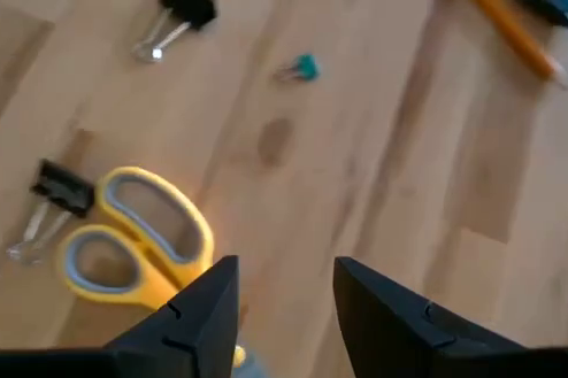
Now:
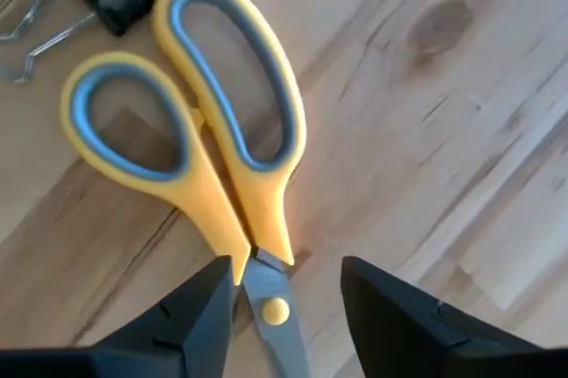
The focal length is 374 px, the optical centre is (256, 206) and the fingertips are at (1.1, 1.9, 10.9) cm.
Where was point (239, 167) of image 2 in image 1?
[174, 264]
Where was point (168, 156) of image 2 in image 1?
[128, 275]
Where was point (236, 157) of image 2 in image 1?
[170, 260]
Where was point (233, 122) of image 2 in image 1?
[162, 241]
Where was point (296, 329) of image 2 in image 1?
[254, 367]
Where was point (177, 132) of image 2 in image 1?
[130, 258]
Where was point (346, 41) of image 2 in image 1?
[217, 166]
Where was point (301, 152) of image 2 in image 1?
[212, 241]
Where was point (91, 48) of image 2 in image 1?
[69, 230]
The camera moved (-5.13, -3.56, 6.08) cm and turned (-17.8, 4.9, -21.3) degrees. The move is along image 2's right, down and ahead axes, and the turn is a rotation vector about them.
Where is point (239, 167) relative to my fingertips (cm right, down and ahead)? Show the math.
Same point in image 1: (174, 264)
Lens distortion: small
Without the rotation = (174, 264) rotated by (17.8, -4.9, 21.3) degrees = (145, 108)
Shift in x = 145 − 239 = -94 px
Pixels from centre = 145 − 256 = -111 px
Depth = (focal length × move right − pixels from centre × move ahead) ÷ shift = (374 × (-5.13) − (-111) × 6.08) ÷ (-94) = (-1918.62 − (-674.88)) ÷ (-94) = -1243.74 ÷ (-94) = 13.2 cm
Right of the camera = (x − centre x) × depth ÷ focal length = (239 − 256) × 13.2 ÷ 374 = -0.6 cm
Down from the camera = (y − centre y) × depth ÷ focal length = (167 − 206) × 13.2 ÷ 374 = -1.4 cm
Offset = (right, down, depth) − fingertips = (-0.6, -1.4, 13.2) − (1.1, 1.9, 10.9) = (-1.7, -3.3, 2.3) cm
Would closing now pinch that exact spot? no
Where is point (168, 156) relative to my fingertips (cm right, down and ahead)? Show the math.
Same point in image 1: (128, 275)
Lens distortion: small
Without the rotation = (128, 275) rotated by (17.8, -4.9, 21.3) degrees = (95, 101)
Shift in x = 95 − 168 = -73 px
Pixels from centre = 95 − 256 = -161 px
Depth = (focal length × move right − pixels from centre × move ahead) ÷ shift = (374 × (-5.13) − (-161) × 6.08) ÷ (-73) = (-1918.62 − (-978.88)) ÷ (-73) = -939.74 ÷ (-73) = 12.9 cm
Right of the camera = (x − centre x) × depth ÷ focal length = (168 − 256) × 12.9 ÷ 374 = -3.0 cm
Down from the camera = (y − centre y) × depth ÷ focal length = (156 − 206) × 12.9 ÷ 374 = -1.7 cm
Offset = (right, down, depth) − fingertips = (-3.0, -1.7, 12.9) − (1.1, 1.9, 10.9) = (-4.1, -3.6, 2.0) cm
Would closing now pinch that exact spot? no
